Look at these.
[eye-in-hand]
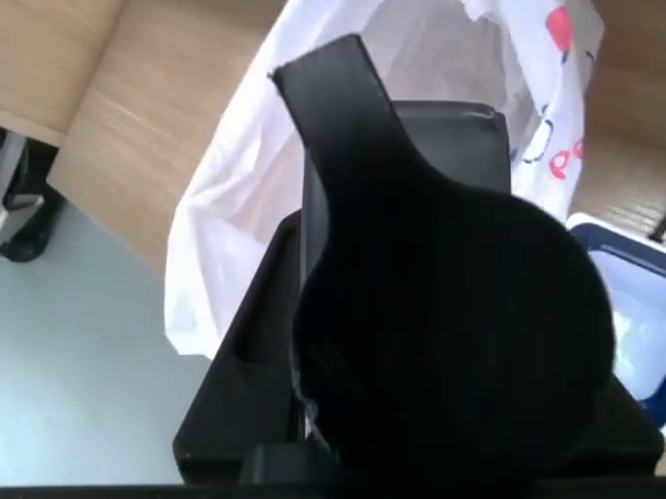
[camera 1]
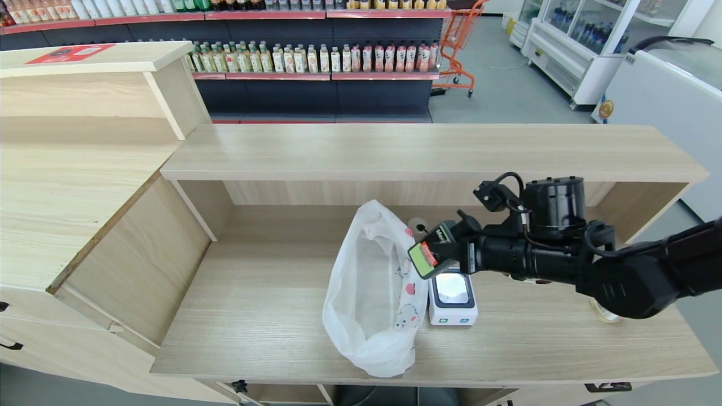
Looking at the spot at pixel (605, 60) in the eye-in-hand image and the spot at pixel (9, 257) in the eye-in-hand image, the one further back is the spot at pixel (9, 257) in the eye-in-hand image.
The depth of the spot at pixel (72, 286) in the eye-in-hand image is 1625 mm.
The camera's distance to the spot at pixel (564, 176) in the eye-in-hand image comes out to 248 mm.
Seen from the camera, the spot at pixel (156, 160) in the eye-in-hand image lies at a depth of 492 mm.
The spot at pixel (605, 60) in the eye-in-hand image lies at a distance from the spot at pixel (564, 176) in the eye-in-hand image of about 124 mm.
